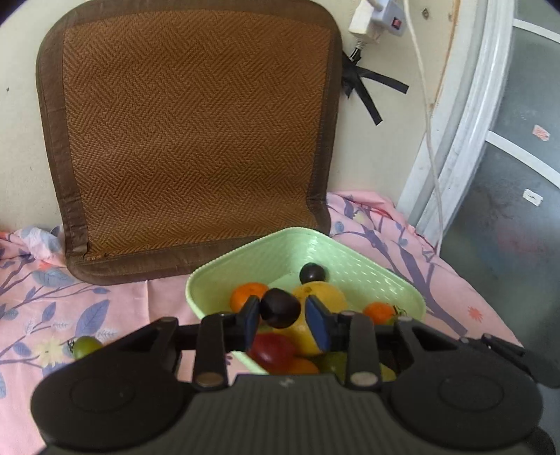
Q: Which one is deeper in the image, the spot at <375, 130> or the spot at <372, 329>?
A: The spot at <375, 130>.
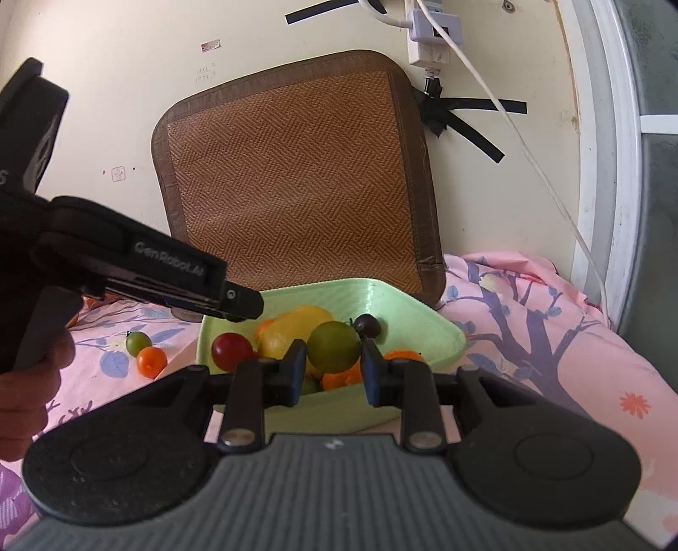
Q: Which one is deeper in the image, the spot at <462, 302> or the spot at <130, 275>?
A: The spot at <462, 302>.
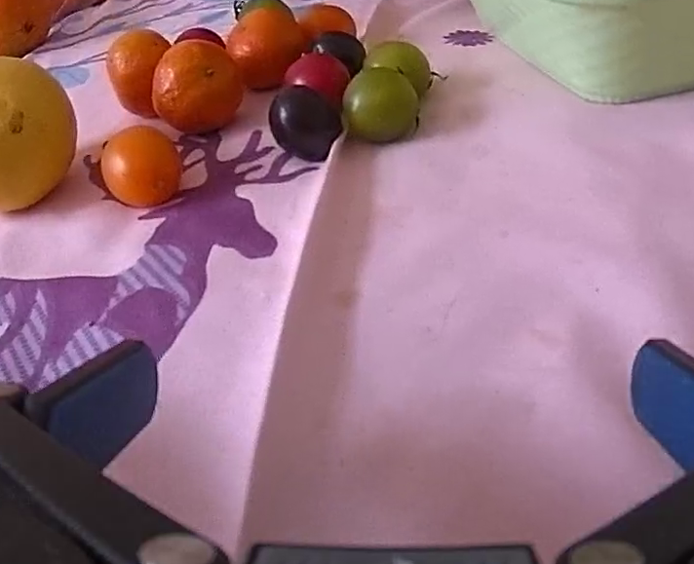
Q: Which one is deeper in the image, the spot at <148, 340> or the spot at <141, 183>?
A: The spot at <141, 183>.
